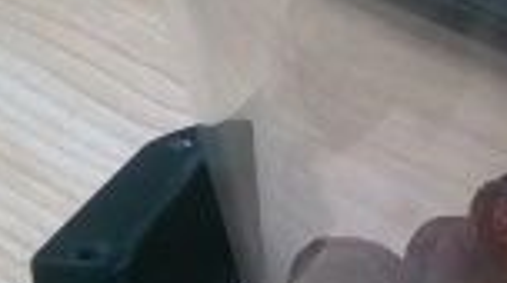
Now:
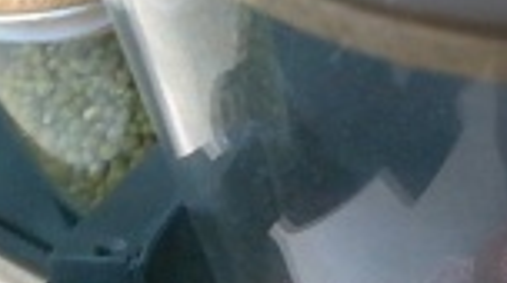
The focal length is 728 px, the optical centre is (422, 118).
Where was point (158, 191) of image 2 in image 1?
on the gripper
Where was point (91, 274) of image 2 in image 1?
on the gripper
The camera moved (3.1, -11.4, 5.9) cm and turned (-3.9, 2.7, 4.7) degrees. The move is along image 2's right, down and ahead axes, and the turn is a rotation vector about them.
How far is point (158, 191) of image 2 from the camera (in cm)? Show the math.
Same point in image 1: it moves with the camera, so can't triangulate
Estimated depth ≈ 8.1 cm
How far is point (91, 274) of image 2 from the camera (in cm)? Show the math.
Same point in image 1: it moves with the camera, so can't triangulate
Estimated depth ≈ 6.8 cm
